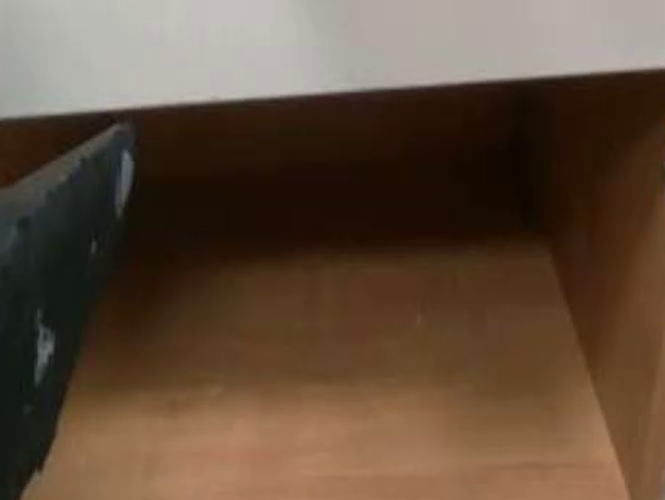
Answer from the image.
The estimated depth of point (288, 497) from the camera is 45.0 cm.
The distance separating point (288, 497) and point (523, 43) is roughly 27.6 cm.
The camera is separated from point (200, 130) by 66.2 cm.
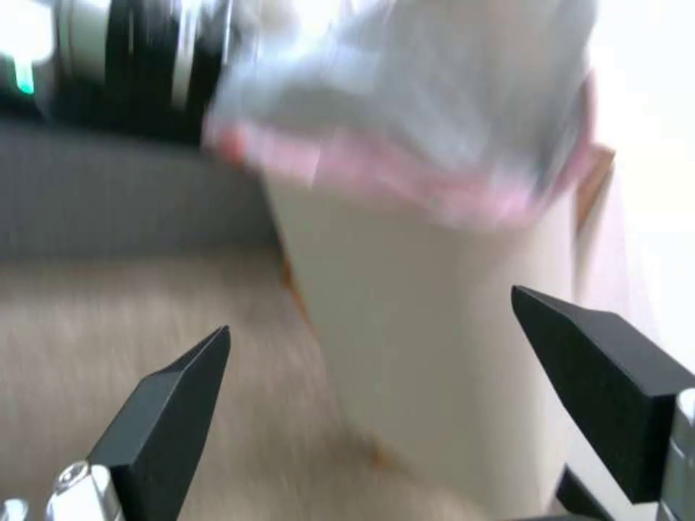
The estimated depth of point (54, 186) from the camera is 57.8 cm.
The distance separating point (54, 186) and point (58, 244) is roughly 8.7 cm.
The camera is separated from point (275, 406) by 58.4 cm.
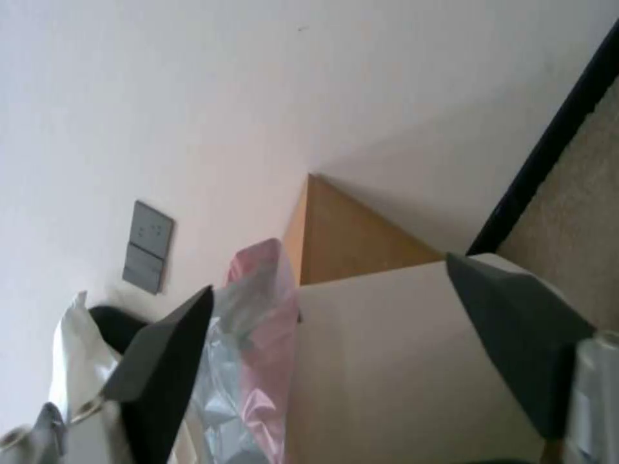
The estimated depth of point (76, 81) from the camera is 60.4 cm.
The distance separating point (238, 132) and point (415, 89) is roughly 34.6 cm.
The camera is separated from point (9, 98) by 62.1 cm.
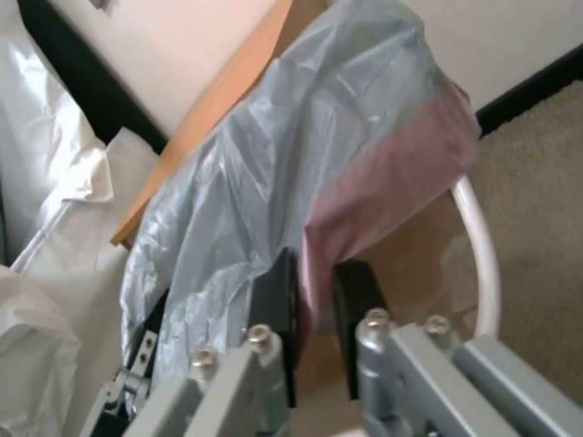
The estimated depth of point (51, 88) from the camera is 59.3 cm.
The distance separating point (245, 90) and point (75, 93) is roughly 56.5 cm.
The camera is separated from point (129, 199) by 61.5 cm.
